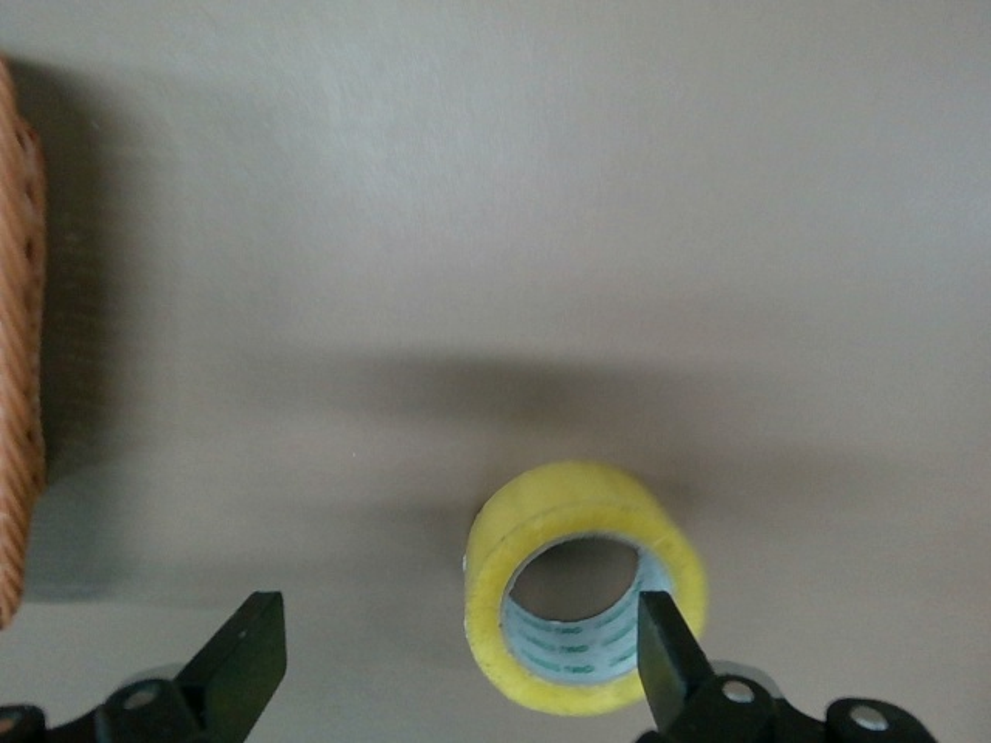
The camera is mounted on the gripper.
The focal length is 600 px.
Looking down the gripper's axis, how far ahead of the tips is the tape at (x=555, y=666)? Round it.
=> About 11 centimetres.
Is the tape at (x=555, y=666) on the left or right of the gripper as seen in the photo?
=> I'd say right.
